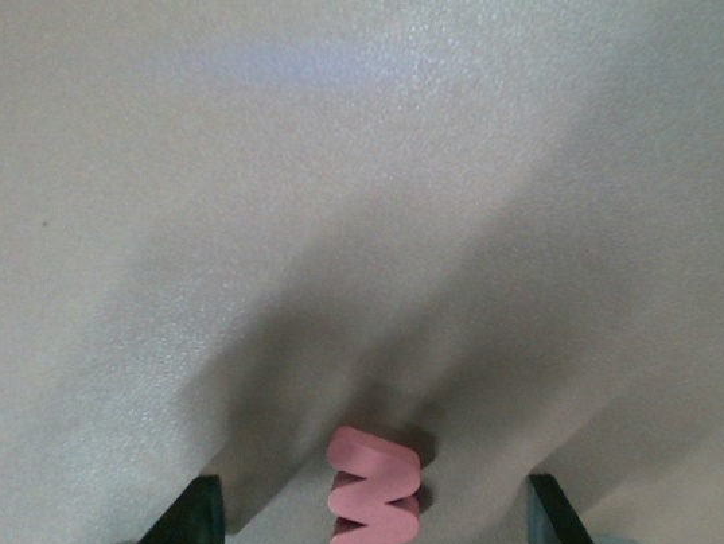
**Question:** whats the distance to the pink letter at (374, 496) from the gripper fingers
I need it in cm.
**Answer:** 3.0 cm

